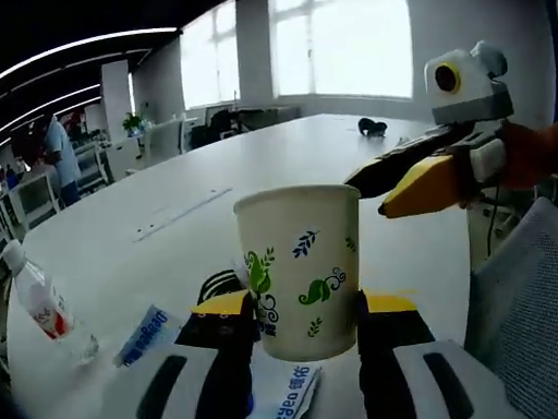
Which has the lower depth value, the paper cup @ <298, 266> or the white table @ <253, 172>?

the paper cup

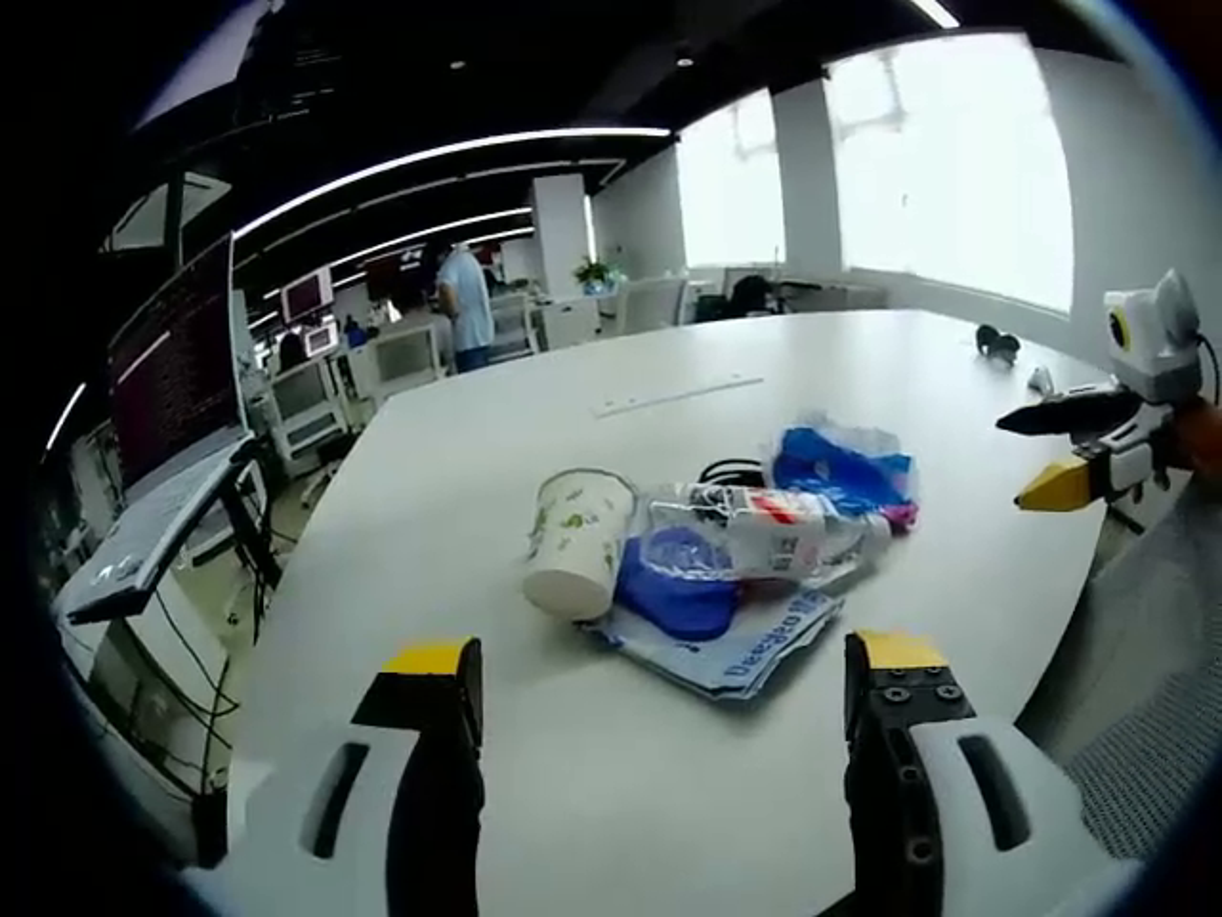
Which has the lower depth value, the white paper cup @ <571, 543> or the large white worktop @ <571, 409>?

the white paper cup

